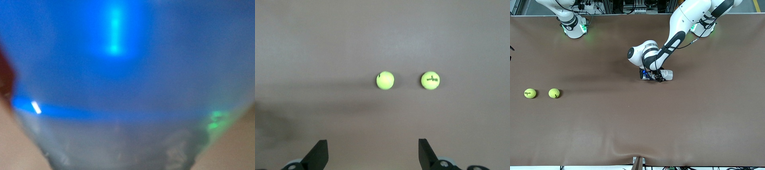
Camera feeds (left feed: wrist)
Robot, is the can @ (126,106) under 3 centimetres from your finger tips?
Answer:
no
